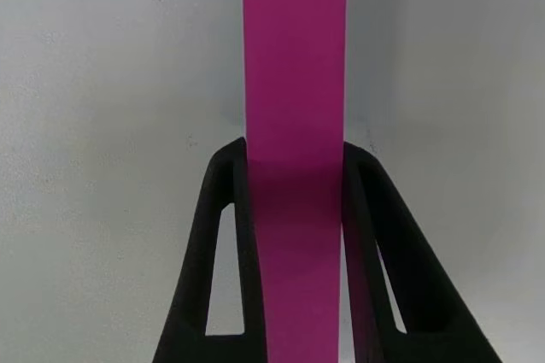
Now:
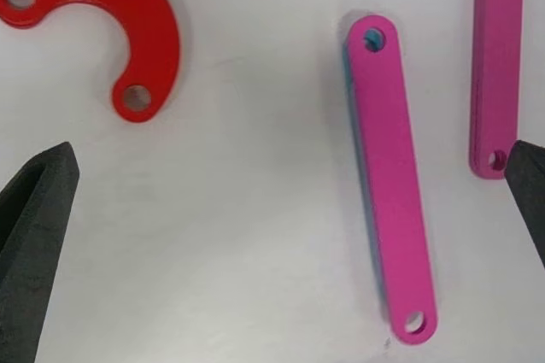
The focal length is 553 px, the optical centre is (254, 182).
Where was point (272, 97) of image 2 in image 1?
out of view
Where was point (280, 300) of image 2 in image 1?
out of view
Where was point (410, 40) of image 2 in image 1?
out of view
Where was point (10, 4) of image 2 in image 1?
out of view
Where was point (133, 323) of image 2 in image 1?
out of view
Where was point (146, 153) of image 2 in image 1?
out of view
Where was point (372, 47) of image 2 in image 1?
out of view
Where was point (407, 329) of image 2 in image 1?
out of view
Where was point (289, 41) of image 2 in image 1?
out of view
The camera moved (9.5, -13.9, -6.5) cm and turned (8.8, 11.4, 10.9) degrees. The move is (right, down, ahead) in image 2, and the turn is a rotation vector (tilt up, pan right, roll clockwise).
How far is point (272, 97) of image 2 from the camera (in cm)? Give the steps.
Same point in image 1: out of view, so can't triangulate
Depth ≈ 21.2 cm
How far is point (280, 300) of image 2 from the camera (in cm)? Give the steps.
Same point in image 1: out of view, so can't triangulate
Depth ≈ 21.9 cm
